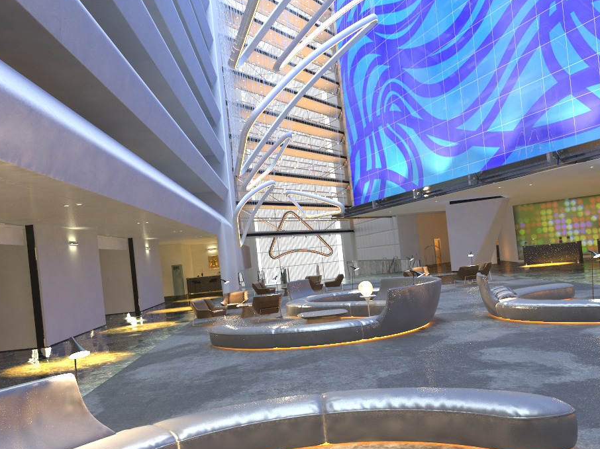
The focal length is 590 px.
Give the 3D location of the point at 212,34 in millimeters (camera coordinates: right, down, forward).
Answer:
(-5947, -12899, 40454)

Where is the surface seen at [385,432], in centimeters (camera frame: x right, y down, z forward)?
(78, 191, 528)

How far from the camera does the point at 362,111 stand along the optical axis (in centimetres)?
4025

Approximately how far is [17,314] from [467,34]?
23494mm

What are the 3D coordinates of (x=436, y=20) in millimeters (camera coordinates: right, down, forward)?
(7117, -10682, 31316)

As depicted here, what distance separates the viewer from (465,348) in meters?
9.70

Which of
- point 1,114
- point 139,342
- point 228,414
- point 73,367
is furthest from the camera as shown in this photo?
point 139,342

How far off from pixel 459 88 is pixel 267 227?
22510 mm

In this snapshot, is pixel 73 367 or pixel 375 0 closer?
pixel 73 367

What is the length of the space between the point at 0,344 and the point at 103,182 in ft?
24.3

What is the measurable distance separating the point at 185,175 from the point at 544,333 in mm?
24145

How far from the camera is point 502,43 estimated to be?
26517 millimetres

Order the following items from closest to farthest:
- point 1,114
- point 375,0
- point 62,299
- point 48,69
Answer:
1. point 1,114
2. point 48,69
3. point 62,299
4. point 375,0

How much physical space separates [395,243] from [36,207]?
37783mm

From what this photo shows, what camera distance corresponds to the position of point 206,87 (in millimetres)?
33206

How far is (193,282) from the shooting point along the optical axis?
38642 millimetres

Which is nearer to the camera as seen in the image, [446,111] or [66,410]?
[66,410]

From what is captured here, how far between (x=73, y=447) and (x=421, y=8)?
32004 mm

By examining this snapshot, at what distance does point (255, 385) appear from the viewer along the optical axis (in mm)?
8468

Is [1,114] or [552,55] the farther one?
[552,55]

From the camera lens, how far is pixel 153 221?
1945 cm

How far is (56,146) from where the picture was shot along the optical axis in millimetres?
9142

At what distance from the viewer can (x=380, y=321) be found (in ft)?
38.0
